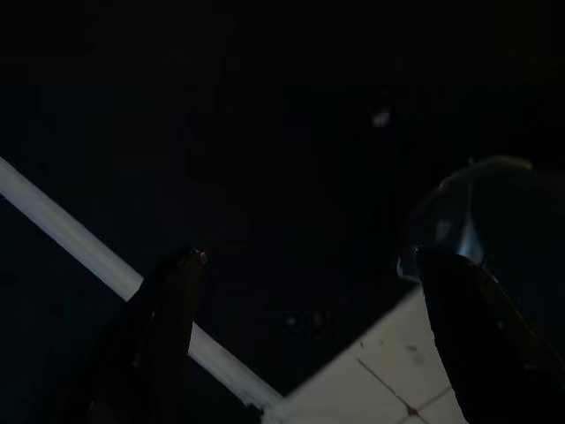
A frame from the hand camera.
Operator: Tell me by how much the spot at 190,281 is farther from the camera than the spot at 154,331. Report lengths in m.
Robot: 0.023
